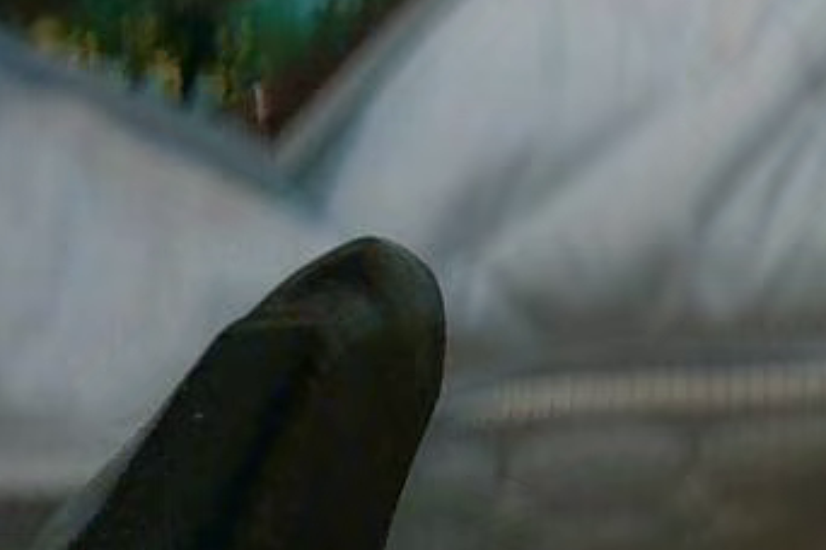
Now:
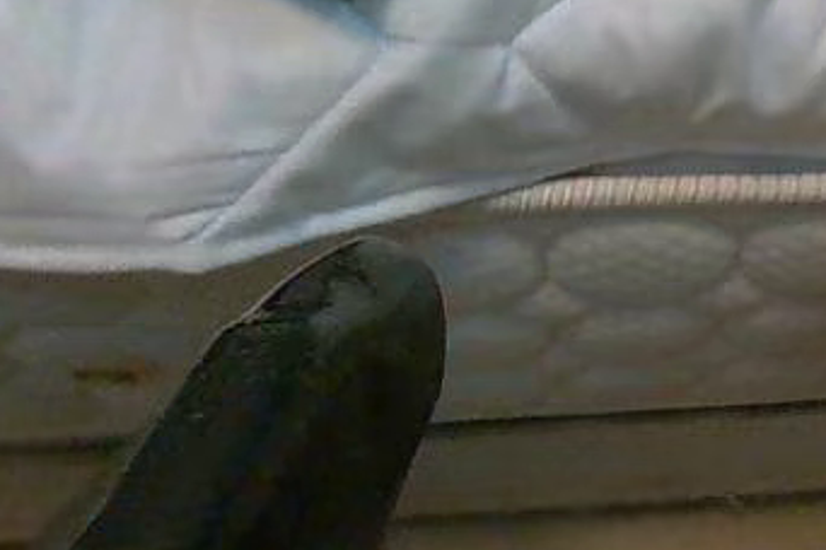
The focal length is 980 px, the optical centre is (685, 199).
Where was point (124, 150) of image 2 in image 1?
[100, 372]
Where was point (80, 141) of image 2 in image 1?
[58, 364]
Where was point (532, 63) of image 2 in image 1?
[495, 281]
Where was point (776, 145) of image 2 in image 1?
[725, 349]
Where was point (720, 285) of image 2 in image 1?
[678, 489]
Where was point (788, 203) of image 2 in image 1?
[739, 404]
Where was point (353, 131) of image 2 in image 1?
hidden
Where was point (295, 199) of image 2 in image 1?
hidden
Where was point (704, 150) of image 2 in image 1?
[657, 355]
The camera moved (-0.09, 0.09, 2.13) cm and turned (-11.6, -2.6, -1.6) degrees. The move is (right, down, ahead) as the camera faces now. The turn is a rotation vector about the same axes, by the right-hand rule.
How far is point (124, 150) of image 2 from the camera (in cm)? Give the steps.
In image 1: (100, 372)
Lens distortion: small
With the camera's turn undone = (100, 372) rotated by (11.6, 2.6, 1.6) degrees = (164, 155)
Parallax in x = 164 − 124 = 40 px
Pixels from centre = 164 − 685 = -521 px
Depth = (focal length × move right − pixels from centre × move ahead) / parallax = (980 × (-0.09) − (-521) × 2.13) / 40 = (-88.2 − (-1109.73)) / 40 = 1021.53 / 40 = 25.5 cm
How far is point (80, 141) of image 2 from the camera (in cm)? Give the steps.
In image 1: (58, 364)
Lens distortion: small
With the camera's turn undone = (58, 364) rotated by (11.6, 2.6, 1.6) degrees = (124, 146)
Parallax in x = 124 − 80 = 44 px
Pixels from centre = 124 − 685 = -561 px
Depth = (focal length × move right − pixels from centre × move ahead) / parallax = (980 × (-0.09) − (-561) × 2.13) / 44 = (-88.2 − (-1194.93)) / 44 = 1106.73 / 44 = 25.2 cm
